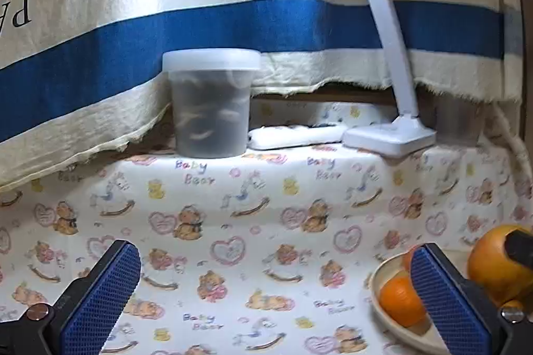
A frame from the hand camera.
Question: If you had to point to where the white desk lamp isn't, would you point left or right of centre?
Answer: left

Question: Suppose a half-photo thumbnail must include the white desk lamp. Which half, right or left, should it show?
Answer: right

